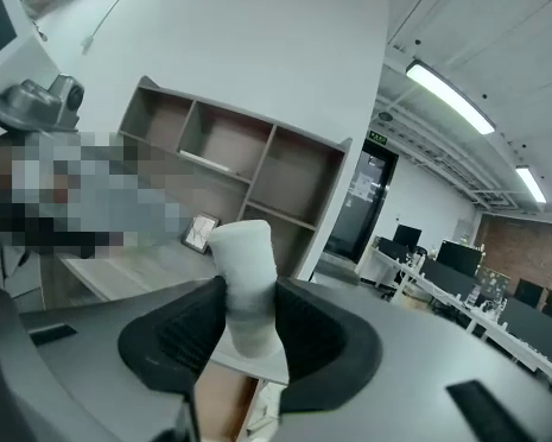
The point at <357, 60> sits 60 centimetres from the camera.
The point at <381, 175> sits 338 centimetres from the camera.
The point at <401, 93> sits 175 centimetres from the camera.
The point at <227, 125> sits 65 centimetres from the camera.
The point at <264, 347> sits 12 centimetres from the camera.
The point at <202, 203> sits 71 centimetres from the camera.
